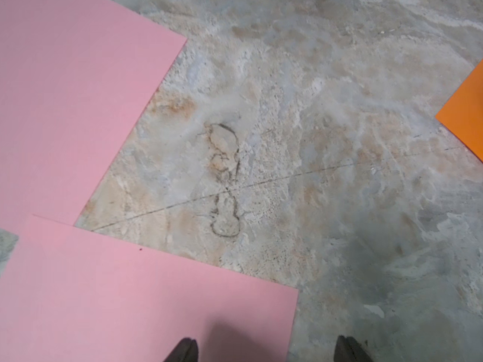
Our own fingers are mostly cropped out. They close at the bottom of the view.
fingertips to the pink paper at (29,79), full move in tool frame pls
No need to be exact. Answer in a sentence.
The move is 12 cm to the left, 9 cm up and 7 cm forward.
